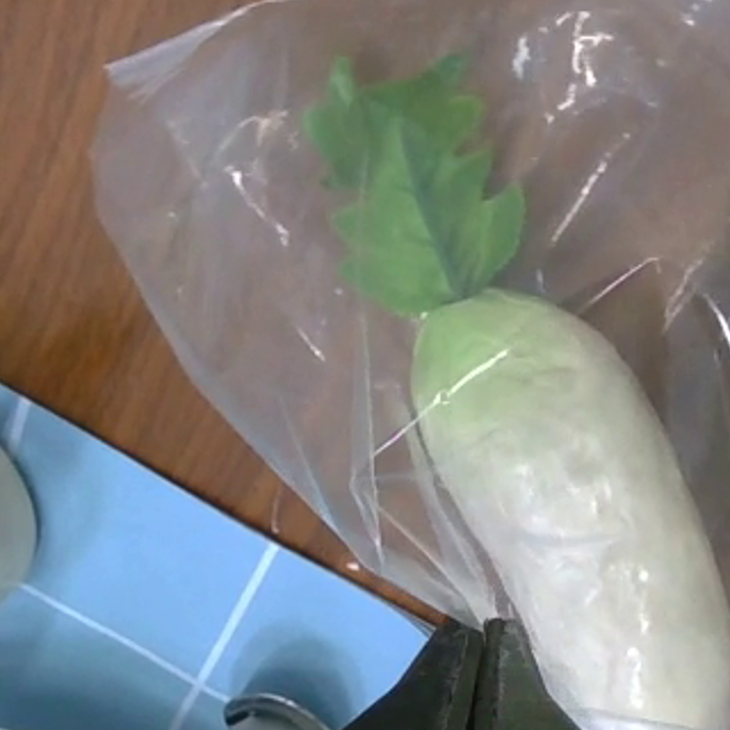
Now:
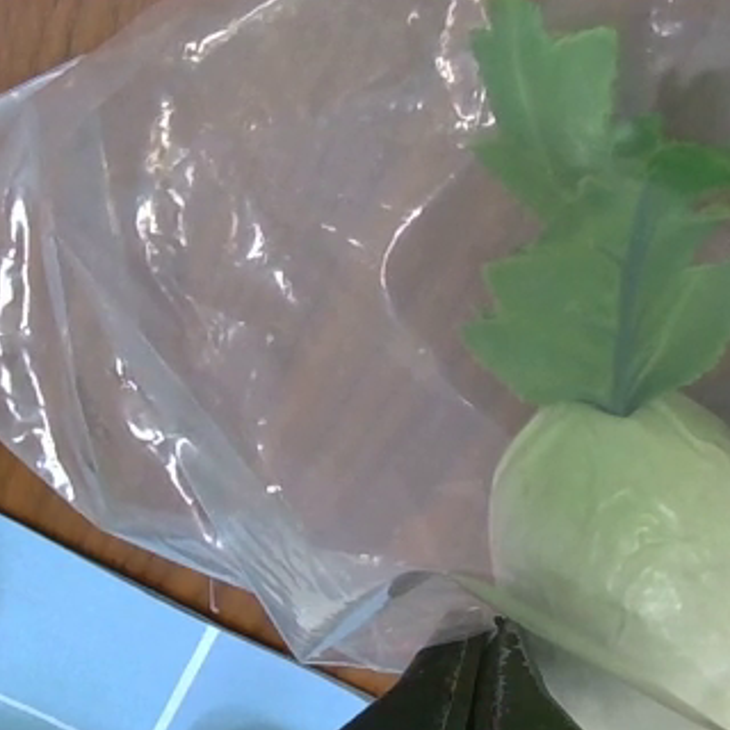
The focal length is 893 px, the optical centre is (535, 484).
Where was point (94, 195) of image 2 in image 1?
[217, 181]
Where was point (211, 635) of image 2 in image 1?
[271, 551]
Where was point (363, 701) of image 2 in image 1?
[394, 612]
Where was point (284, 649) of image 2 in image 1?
[329, 563]
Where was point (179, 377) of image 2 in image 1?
[268, 322]
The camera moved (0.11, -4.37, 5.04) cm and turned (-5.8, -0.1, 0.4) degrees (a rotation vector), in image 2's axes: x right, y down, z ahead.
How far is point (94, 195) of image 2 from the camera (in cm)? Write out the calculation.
Same point in image 1: (217, 181)
Lens distortion: small
Corrected for the turn = (217, 181) rotated by (5.8, 0.1, -0.4) degrees = (203, 79)
Parallax in y = 79 - 195 = -116 px
Pixels from centre = 79 - 484 = -405 px
Depth = (focal length * move down - pixels from centre * move ahead) / parallax = (893 * (-4.37) - (-405) * 5.04) / (-116) = (-3902.41 - (-2041.2)) / (-116) = -1861.21 / (-116) = 16.0 cm
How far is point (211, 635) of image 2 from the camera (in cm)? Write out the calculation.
Same point in image 1: (271, 551)
Lens distortion: small
Corrected for the turn = (271, 551) rotated by (5.8, 0.1, -0.4) degrees = (274, 462)
Parallax in y = 462 - 635 = -173 px
Pixels from centre = 462 - 484 = -22 px
Depth = (focal length * move down - pixels from centre * move ahead) / parallax = (893 * (-4.37) - (-22) * 5.04) / (-173) = (-3902.41 - (-110.88)) / (-173) = -3791.53 / (-173) = 21.9 cm
